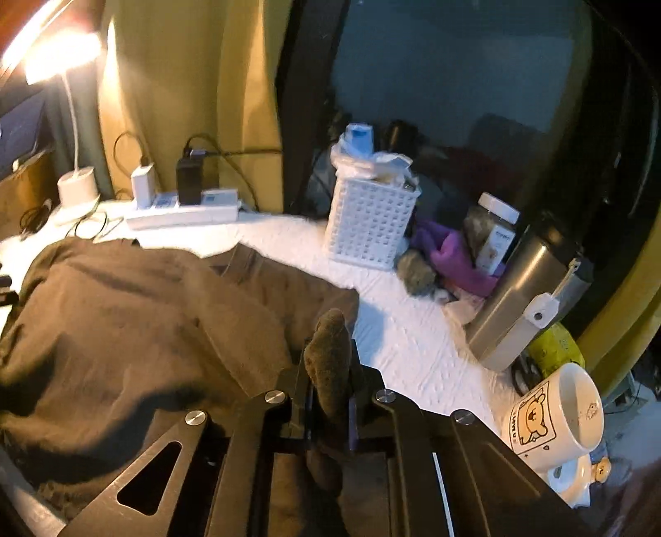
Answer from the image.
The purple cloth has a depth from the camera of 29.2 centimeters.
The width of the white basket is 9.1 centimeters.
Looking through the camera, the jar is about 29.1 centimeters away.
